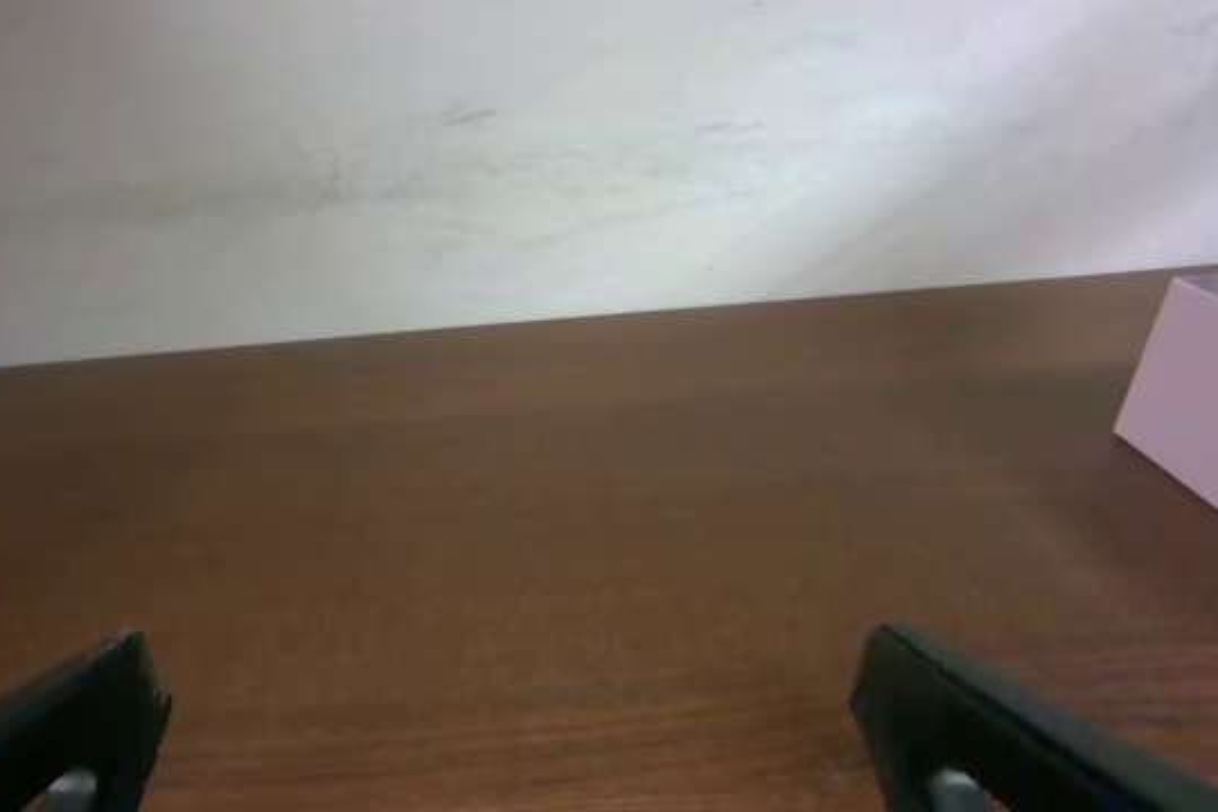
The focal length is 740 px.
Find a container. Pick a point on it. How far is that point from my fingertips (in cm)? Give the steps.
Where the fingertips would meet: at (510, 666), depth ≈ 9.5 cm
Container: at (1189, 389), depth ≈ 36.4 cm
Ahead = object depth - fingertip depth = 36.4 - 9.5 = 26.9 cm
Right of the fingertips ≈ 33.8 cm
Down from the fingertips ≈ -4.3 cm
Total distance = √(ahead² + right² + down²) = √(26.9² + 33.8² + (-4.3)²) = 43.4 cm
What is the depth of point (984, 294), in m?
0.596
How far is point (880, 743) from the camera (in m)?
0.090
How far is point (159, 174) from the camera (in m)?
0.575
